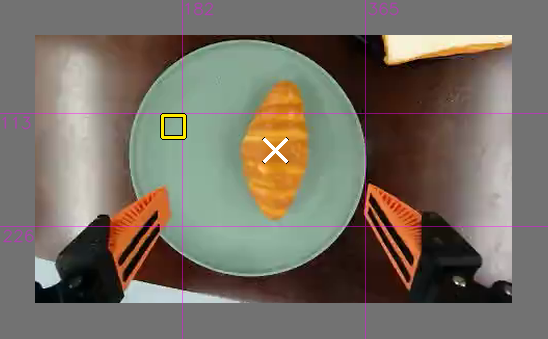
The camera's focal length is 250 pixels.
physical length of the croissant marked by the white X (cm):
13.6
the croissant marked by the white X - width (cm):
6.7
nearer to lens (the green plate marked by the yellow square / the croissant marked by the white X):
croissant
